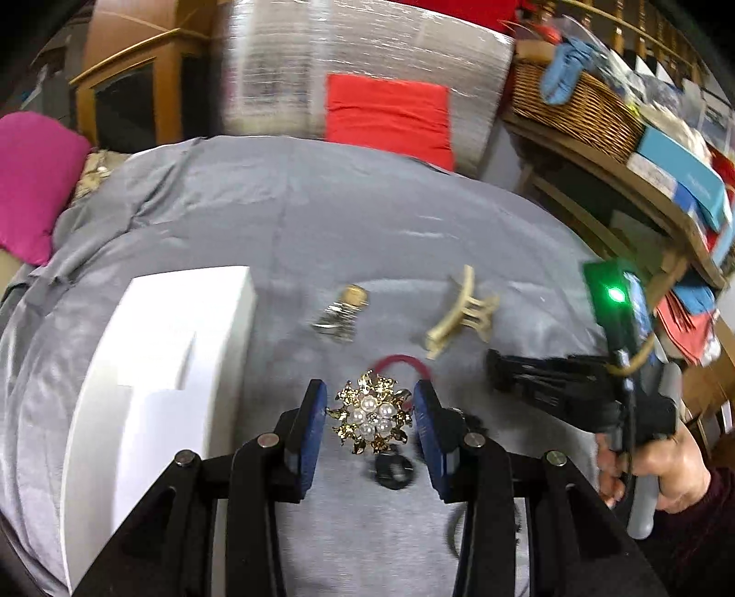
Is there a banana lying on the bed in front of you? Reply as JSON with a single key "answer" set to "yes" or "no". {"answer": "no"}
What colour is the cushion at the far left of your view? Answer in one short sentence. The cushion at the far left is magenta pink.
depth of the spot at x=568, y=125 roughly 481 millimeters
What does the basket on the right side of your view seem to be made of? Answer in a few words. Woven brown wicker
